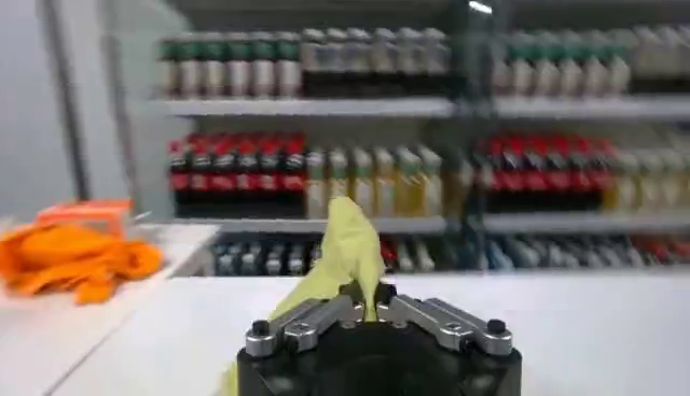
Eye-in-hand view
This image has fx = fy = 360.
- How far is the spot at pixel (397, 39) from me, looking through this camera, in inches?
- Approx. 41.6 inches.
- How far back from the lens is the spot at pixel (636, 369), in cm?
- Approx. 39.5 centimeters.
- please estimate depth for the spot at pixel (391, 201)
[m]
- Approx. 1.118 meters.
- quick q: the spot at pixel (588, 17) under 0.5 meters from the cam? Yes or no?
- No.
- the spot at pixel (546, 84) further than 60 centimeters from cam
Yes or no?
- Yes.
